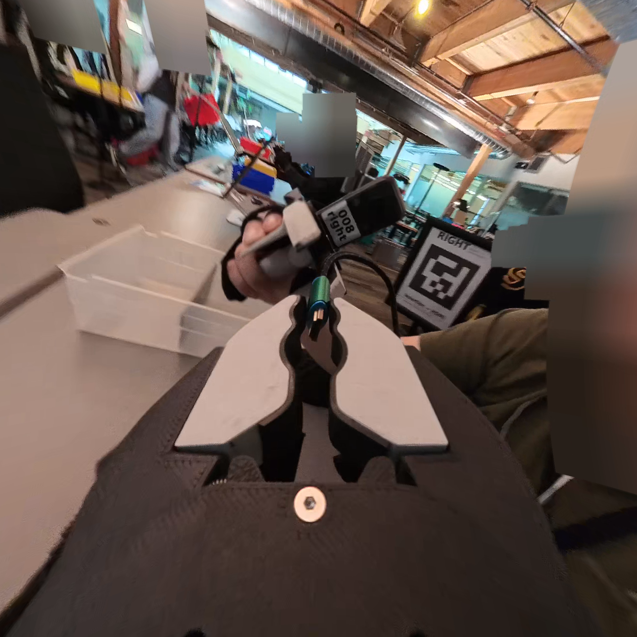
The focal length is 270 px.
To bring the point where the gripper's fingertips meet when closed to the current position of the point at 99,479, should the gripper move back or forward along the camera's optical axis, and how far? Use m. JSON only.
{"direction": "back", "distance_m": 0.086}

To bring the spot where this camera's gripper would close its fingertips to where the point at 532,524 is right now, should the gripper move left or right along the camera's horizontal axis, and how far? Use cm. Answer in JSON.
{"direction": "right", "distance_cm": 4.1}

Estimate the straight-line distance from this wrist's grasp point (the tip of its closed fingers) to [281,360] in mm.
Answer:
61

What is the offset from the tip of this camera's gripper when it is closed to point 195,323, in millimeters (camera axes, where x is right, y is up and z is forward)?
(-175, -17, 238)

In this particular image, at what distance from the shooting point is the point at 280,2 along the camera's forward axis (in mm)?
4125

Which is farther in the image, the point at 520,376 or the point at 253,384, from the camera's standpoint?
the point at 520,376

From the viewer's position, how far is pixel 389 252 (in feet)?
14.592

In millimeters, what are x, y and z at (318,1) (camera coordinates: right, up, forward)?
(8, 5073, 4281)

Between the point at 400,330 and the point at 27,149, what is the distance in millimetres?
1759

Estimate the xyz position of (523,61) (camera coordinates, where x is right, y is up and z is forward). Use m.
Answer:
(3.112, 3.914, 4.066)

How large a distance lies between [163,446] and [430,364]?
0.078 m

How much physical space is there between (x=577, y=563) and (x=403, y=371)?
1.250ft

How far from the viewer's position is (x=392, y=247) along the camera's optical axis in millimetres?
4417

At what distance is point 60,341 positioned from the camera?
13.92 inches

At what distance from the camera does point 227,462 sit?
0.205ft

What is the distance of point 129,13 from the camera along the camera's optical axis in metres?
3.554

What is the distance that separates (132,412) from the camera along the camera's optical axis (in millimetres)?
314

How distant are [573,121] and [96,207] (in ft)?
21.914

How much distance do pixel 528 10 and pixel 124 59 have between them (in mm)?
4682

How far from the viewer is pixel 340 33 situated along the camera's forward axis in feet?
14.594

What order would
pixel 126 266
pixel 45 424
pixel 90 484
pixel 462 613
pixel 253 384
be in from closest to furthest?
1. pixel 462 613
2. pixel 253 384
3. pixel 90 484
4. pixel 45 424
5. pixel 126 266

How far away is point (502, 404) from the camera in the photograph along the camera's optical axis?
36.4 cm

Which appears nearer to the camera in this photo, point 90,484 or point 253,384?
point 253,384

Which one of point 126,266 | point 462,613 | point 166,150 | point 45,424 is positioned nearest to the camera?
point 462,613

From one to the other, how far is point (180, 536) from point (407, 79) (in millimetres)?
6533

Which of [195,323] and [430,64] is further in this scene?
[430,64]

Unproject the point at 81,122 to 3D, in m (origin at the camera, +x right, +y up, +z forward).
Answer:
(-3.207, 2.642, 3.611)
